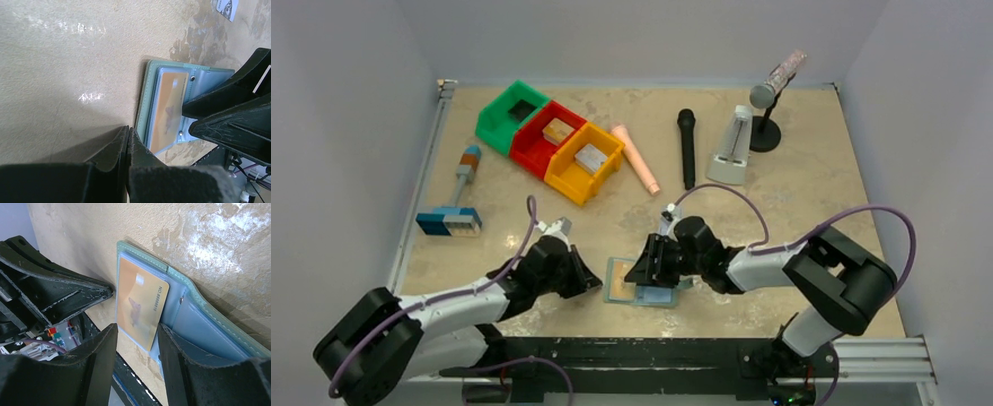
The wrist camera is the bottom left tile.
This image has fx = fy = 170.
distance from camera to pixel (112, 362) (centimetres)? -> around 12.5 cm
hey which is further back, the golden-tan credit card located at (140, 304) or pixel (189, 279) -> the golden-tan credit card located at (140, 304)
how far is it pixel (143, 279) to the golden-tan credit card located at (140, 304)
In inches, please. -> around 1.0 in
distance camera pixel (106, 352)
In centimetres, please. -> around 10.5 cm
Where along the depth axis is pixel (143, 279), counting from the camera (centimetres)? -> around 13.6 cm
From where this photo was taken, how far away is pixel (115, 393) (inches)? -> around 13.1 in
